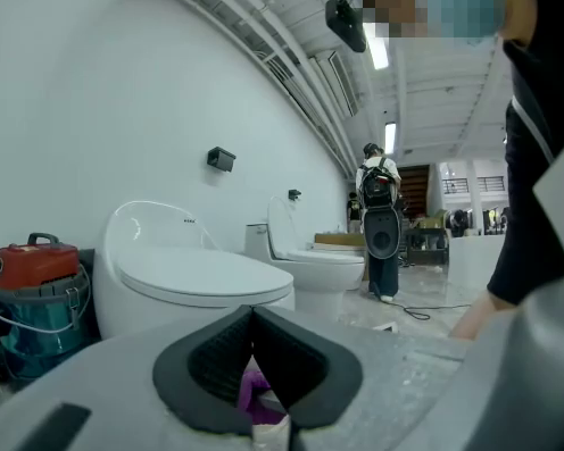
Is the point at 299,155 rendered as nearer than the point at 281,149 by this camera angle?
No

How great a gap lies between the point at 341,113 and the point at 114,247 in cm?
341.4

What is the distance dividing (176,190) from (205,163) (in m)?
0.299

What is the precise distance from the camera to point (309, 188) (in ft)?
8.702

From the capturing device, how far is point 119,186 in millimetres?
595

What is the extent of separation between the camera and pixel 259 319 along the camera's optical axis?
0.095 meters

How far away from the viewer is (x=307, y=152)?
8.831ft

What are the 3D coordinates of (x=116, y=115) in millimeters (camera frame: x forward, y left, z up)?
(533, 818, 578)

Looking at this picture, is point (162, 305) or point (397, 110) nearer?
point (162, 305)

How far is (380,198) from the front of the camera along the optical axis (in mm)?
1535

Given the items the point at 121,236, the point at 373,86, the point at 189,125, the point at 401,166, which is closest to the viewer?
the point at 121,236

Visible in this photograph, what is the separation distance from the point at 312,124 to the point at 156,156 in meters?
2.724

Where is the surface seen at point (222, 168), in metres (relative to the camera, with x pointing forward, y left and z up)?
(1.076, 0.396, 0.389)

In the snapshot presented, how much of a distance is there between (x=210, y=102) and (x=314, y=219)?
216.8 cm

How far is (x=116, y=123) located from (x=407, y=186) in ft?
22.259

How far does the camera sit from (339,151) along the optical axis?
152.74 inches

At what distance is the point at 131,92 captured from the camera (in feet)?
1.881

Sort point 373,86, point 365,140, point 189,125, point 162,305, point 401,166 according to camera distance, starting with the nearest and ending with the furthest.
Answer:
point 162,305
point 189,125
point 373,86
point 365,140
point 401,166

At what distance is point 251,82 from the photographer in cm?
150.7

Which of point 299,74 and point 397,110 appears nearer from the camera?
point 299,74

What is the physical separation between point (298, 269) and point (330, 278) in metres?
0.176

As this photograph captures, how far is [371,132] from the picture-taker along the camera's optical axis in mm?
3469

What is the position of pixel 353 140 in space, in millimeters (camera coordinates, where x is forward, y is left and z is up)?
(3863, -1769, 2043)
